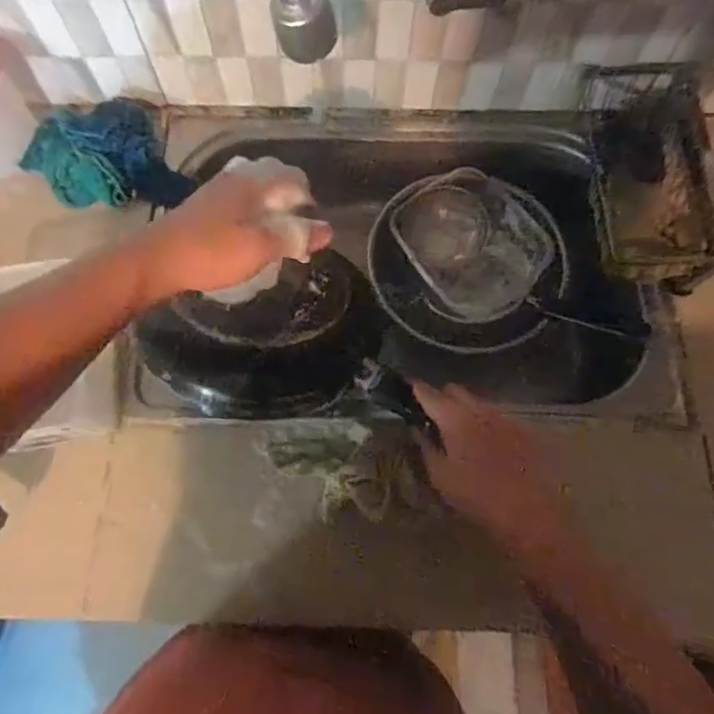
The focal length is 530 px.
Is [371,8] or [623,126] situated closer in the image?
[371,8]

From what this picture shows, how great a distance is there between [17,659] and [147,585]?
1.07 m

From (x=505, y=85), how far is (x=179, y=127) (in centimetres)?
41.9

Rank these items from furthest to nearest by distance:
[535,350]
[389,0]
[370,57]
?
1. [535,350]
2. [370,57]
3. [389,0]

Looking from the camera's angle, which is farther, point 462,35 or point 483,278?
point 483,278

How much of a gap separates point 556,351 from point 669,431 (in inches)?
5.65

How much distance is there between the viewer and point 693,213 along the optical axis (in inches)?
21.97

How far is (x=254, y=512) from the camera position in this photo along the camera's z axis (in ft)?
1.75

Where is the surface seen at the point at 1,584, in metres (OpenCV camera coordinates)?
(-0.329, 0.208, 0.496)

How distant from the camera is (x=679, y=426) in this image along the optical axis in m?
0.56

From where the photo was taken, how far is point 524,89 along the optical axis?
24.87 inches

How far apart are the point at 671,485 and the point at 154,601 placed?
52.3cm

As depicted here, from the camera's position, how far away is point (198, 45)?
570mm

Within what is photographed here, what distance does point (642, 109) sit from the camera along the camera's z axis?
62.1cm

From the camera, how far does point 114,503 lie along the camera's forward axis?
530 mm

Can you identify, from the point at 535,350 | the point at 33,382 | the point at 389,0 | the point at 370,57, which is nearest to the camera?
the point at 33,382

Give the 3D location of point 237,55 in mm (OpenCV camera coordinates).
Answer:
(-138, -349, 587)

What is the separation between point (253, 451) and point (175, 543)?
0.370 feet

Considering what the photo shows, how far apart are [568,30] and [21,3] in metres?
0.58

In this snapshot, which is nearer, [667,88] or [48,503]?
[48,503]

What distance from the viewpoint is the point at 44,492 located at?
0.53m

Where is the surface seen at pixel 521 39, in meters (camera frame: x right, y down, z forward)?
(0.180, -0.352, 0.569)

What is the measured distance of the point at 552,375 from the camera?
2.130ft
